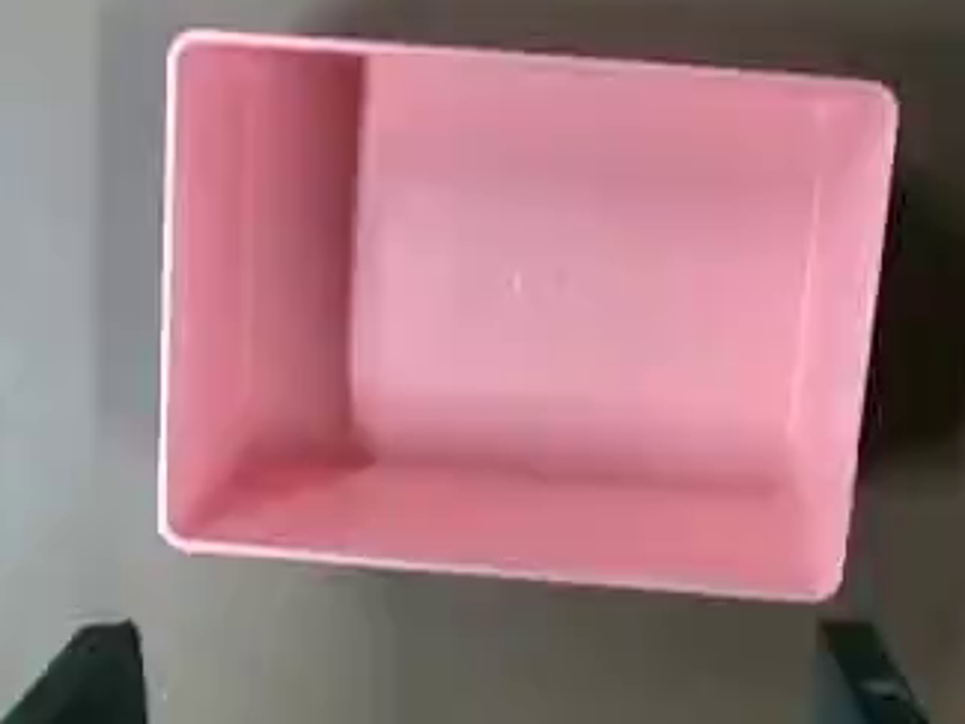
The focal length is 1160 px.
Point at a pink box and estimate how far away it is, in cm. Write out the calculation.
Location: (519, 314)
Endpoints: (494, 573), (535, 59)
Apparent size = sqrt((535 - 494)^2 + (573 - 59)^2) = 516 px
True size ≈ 25.8 cm
Depth = focal length * true size / apparent size = 1160 * 25.8 / 516 = 58.0 cm
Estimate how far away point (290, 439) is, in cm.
63.4
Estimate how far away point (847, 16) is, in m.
0.59
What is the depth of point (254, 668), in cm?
65.9
